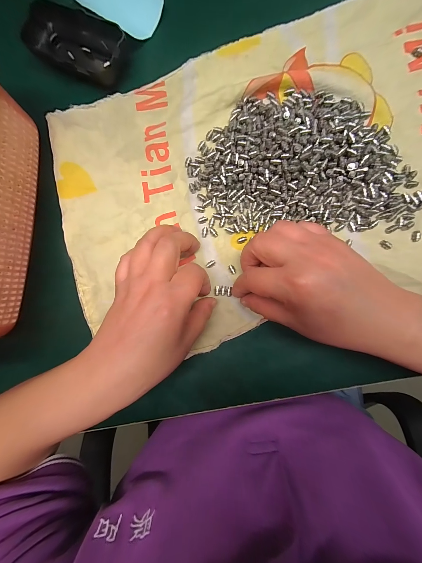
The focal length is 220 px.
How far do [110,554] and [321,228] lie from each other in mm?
275

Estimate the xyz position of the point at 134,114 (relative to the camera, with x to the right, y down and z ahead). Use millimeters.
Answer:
(-84, -182, 236)

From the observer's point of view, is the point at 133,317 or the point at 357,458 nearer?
the point at 133,317

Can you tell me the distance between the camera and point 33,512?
0.164m

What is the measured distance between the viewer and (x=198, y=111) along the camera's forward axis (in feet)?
0.726

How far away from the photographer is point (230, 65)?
0.229 meters

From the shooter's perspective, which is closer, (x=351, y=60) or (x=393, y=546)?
(x=393, y=546)

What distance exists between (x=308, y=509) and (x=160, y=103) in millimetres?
395

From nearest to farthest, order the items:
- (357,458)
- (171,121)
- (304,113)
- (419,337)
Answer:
(419,337), (357,458), (304,113), (171,121)

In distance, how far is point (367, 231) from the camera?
0.691 feet

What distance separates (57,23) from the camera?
0.782 feet

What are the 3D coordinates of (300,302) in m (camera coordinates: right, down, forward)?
(0.061, 0.014, 0.147)

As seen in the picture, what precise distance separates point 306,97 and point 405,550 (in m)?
0.367

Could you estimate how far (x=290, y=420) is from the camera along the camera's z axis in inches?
8.27

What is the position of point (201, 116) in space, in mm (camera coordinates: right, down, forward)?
(-9, -171, 224)

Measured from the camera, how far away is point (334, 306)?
14.3cm

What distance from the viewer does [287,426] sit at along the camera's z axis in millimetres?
206

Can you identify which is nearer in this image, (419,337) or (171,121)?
(419,337)

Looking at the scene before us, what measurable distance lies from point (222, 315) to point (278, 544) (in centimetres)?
16.3

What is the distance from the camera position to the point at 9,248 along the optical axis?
0.208 m

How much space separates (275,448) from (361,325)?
13.8 centimetres

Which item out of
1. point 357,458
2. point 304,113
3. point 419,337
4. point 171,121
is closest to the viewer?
point 419,337

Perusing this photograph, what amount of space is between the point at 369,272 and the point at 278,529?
0.186m
